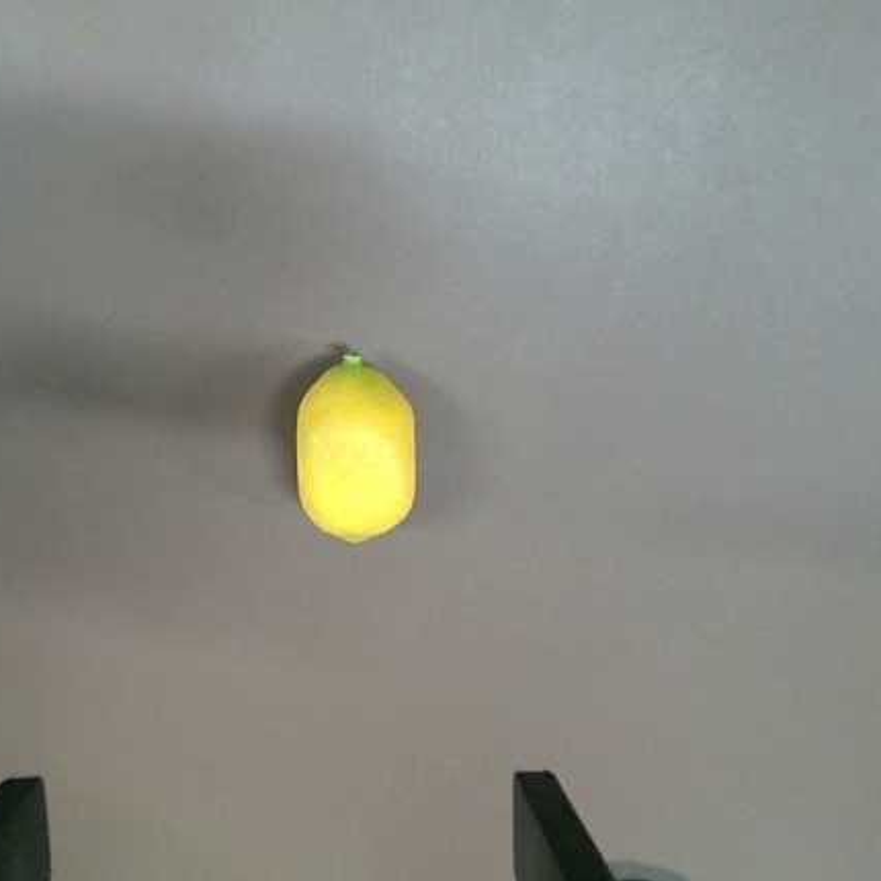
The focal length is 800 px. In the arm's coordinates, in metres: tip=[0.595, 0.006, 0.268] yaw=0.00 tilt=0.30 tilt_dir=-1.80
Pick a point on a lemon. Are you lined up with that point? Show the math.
Lemon: at (355, 418)
Spot straight below the gripper: (337, 442)
Error right in the picture ≈ 0.008 m
Error up in the picture ≈ 0.009 m
Picture right, in the arm's axes = (cos(yaw), sin(yaw)) = (cos(0.00), sin(0.00)) = (1.000, 0.000)
Picture up, in the arm's axes = (-sin(yaw), cos(yaw)) = (0.000, 1.000)
Move = error right × picture right + error up × picture up = 0.008 × (1.000, 0.000) + 0.009 × (0.000, 1.000) = (0.008, 0.009) m
Goal = tip + move = (0.595, 0.006) + (0.008, 0.009) = (0.603, 0.015) m
Distance to move = √(0.008² + 0.009²) = 0.012 m
Lined up (within 0.02 m)? 0.012 < 0.02, so yes
